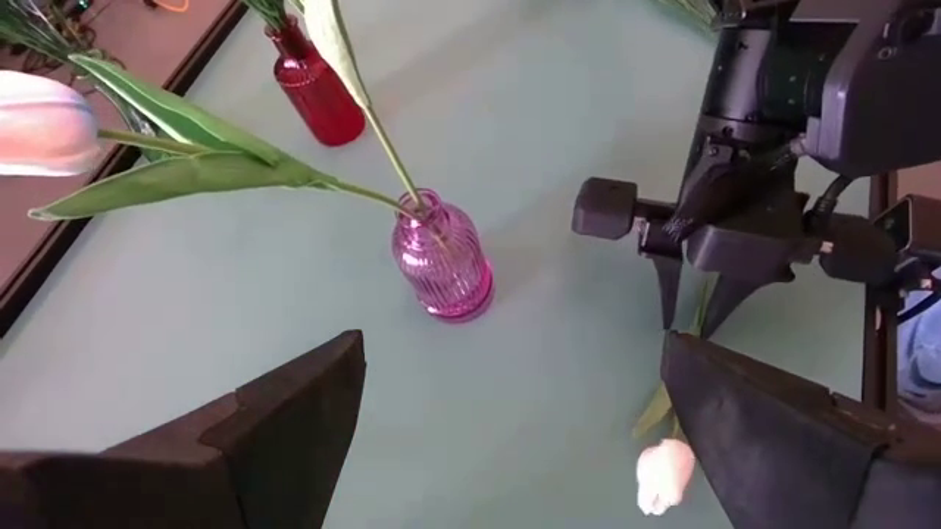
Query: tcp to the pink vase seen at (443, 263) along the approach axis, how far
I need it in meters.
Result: Around 0.207 m forward.
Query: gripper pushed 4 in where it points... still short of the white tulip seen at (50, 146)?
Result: no
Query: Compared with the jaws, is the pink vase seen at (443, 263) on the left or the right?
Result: Confirmed: left.
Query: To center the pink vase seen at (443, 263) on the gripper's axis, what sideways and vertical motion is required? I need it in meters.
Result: It's 0.032 m to the left and 0.051 m down in the gripper's frame.
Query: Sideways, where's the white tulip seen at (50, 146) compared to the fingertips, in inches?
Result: Estimate: 5.3 in to the left.
